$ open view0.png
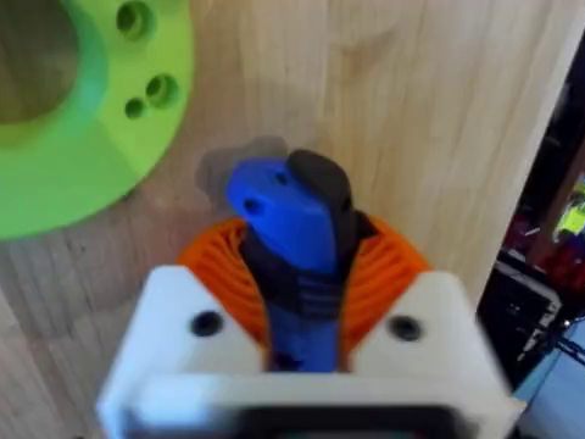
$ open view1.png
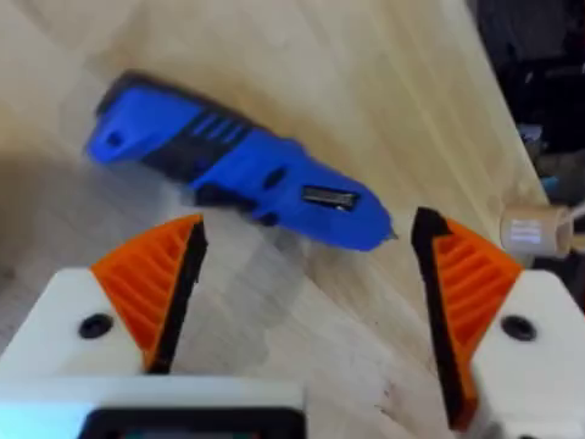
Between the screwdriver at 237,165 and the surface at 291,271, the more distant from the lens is the surface at 291,271.
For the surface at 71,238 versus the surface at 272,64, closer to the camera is the surface at 71,238.
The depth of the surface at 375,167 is 36.1 centimetres.
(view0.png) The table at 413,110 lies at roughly 24.7 centimetres from the camera.
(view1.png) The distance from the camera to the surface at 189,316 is 25.9 centimetres.
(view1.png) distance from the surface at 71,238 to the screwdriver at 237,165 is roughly 8.8 centimetres
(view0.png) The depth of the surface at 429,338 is 11.7 centimetres.
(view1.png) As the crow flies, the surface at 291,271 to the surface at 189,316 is 7.9 centimetres.
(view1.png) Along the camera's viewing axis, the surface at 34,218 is 20.6 centimetres out.
